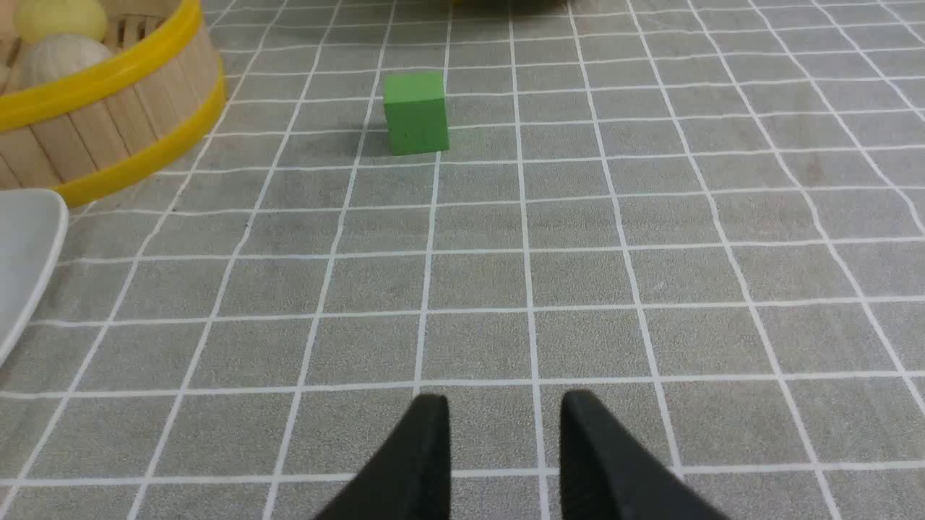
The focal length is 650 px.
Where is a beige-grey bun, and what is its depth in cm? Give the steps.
Location: (62, 54)
Edges: (21, 69), (99, 41)
Size in pixels = √((99 − 21)² + (69 − 41)²) = 83 px
True size ≈ 4.7 cm
Distance from the camera = focal length × true size ÷ size in pixels = 650 × 4.7 ÷ 83 = 36.8 cm
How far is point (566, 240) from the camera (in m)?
0.331
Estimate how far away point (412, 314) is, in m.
0.299
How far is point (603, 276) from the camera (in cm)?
31.1
